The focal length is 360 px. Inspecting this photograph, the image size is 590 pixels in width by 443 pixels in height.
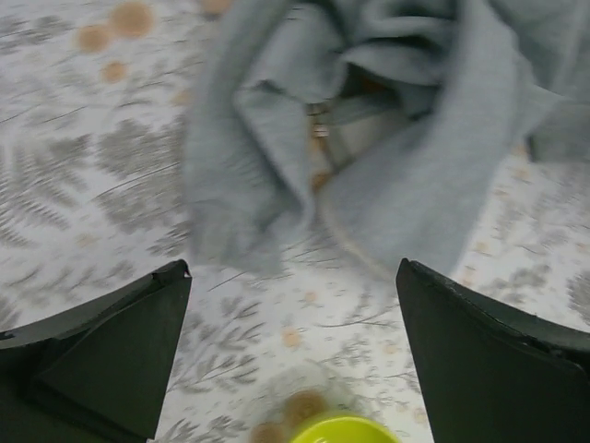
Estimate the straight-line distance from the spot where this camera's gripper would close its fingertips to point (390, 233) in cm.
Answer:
13.4

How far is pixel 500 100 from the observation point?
0.237 metres

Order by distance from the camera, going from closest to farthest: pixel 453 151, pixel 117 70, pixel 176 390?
pixel 453 151, pixel 176 390, pixel 117 70

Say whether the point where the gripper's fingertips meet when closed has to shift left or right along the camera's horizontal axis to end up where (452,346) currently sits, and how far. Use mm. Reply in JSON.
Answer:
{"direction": "right", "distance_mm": 44}

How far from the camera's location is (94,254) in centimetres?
32.1

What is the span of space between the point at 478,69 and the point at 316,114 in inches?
5.99

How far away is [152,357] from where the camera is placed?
112 mm

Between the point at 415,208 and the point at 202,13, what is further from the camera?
the point at 202,13

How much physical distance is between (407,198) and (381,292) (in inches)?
4.93

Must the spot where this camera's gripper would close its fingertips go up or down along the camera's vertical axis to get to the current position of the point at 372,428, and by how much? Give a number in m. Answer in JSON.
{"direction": "down", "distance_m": 0.138}

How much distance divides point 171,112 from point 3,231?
0.595 feet

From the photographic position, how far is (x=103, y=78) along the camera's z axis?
1.102 feet

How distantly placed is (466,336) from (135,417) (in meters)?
0.092

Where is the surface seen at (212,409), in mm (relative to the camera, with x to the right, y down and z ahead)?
(-75, 161, 319)

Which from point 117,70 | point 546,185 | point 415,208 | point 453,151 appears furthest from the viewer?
point 546,185

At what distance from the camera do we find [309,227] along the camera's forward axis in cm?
34.2

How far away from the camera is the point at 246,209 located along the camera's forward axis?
0.313 metres

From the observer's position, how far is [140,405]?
0.104 meters

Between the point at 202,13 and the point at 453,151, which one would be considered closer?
the point at 453,151

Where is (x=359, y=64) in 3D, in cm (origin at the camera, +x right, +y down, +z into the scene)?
(4.9, -12.6, 27.9)

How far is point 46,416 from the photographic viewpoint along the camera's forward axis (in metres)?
0.067

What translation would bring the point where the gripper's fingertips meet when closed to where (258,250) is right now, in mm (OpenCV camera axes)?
(-32, 3, 165)

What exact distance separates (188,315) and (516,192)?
0.343 metres

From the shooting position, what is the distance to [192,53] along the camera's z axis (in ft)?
1.133

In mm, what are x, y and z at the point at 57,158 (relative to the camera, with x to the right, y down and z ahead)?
(-218, -63, 326)

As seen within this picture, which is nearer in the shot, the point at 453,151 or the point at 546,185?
the point at 453,151

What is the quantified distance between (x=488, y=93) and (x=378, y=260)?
13.4cm
